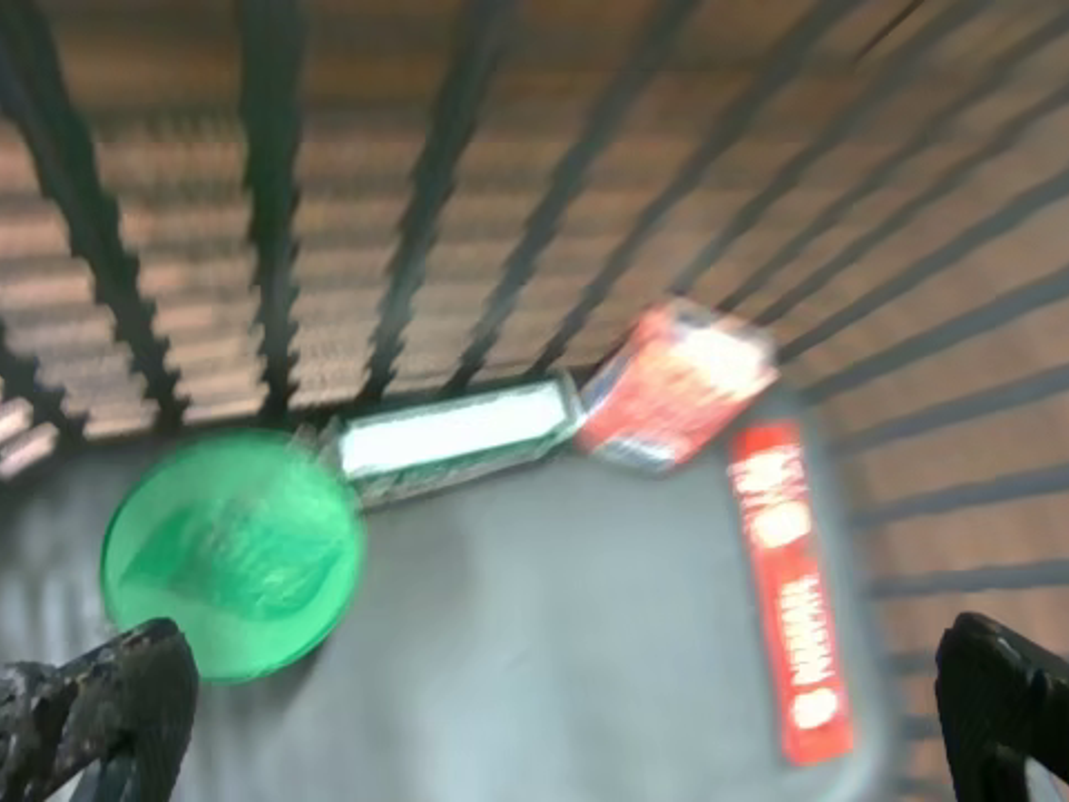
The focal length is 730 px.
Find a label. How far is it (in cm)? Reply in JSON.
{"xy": [769, 460], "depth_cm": 35.0}
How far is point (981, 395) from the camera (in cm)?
28.4
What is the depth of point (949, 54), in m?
0.18
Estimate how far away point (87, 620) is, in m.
0.25
